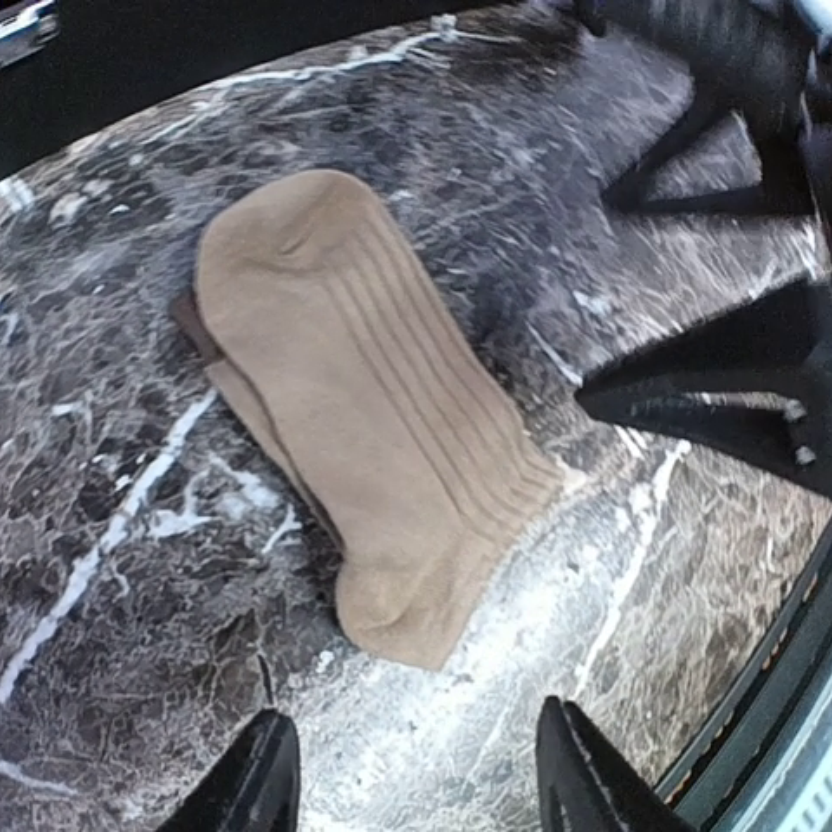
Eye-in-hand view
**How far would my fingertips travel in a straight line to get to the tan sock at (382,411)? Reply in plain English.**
The straight-line distance between the gripper tips and the tan sock at (382,411) is 0.122 m.

